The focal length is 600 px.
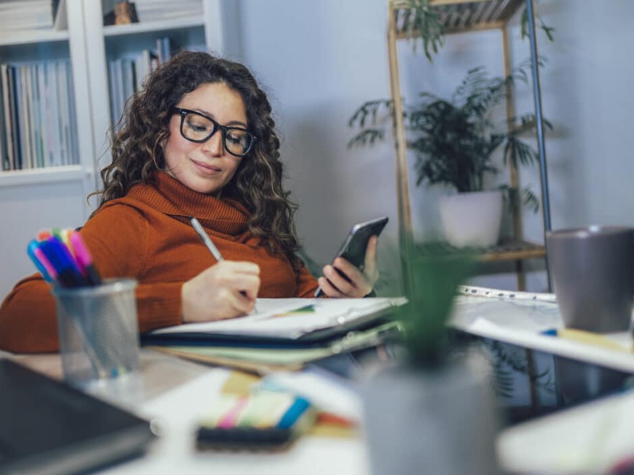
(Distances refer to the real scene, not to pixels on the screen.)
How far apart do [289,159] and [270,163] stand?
0.72m

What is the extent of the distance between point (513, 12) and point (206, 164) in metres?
1.27

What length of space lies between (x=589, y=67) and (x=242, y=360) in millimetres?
1979

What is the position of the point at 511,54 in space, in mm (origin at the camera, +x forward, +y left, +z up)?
(2109, -684, 642)

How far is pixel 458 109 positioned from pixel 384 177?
1.21ft

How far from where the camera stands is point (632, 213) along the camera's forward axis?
7.04 feet

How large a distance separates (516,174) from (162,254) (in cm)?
138

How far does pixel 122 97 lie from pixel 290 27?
26.4 inches

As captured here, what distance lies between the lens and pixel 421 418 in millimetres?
267

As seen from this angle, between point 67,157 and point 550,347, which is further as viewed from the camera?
point 67,157

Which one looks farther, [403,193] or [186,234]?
[403,193]

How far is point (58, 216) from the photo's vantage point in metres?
1.86

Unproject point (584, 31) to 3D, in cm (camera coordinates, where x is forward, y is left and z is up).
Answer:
(211, -94, 72)

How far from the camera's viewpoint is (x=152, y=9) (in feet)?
6.12

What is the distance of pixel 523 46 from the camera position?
2.10 m

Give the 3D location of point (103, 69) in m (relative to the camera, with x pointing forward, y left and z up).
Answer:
(1.84, 0.65, 0.51)

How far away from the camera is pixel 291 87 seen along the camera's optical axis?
2.17 meters

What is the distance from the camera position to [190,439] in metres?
0.40

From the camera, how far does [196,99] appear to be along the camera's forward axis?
1.35m

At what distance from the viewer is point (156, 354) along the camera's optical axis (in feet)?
2.13

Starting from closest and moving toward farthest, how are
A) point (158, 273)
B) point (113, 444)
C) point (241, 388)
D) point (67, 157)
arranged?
point (113, 444) < point (241, 388) < point (158, 273) < point (67, 157)

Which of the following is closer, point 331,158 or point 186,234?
point 186,234

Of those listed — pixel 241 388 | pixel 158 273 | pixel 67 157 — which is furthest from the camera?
pixel 67 157
